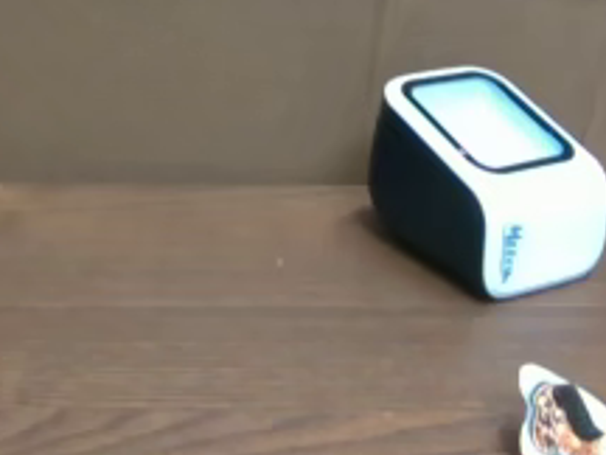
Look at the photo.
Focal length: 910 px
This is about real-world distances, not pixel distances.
[INFO] distance between the spot at pixel (590,335) and the spot at pixel (96,341): 25cm
[INFO] sensor-to-spot at pixel (54,220) distance: 56cm
[INFO] the spot at pixel (590,335) depth from viewpoint: 50cm
[INFO] the spot at pixel (18,88) vs the spot at pixel (96,341) farther: the spot at pixel (18,88)
[INFO] larger camera distance the spot at pixel (464,310) or the spot at pixel (136,355): the spot at pixel (464,310)
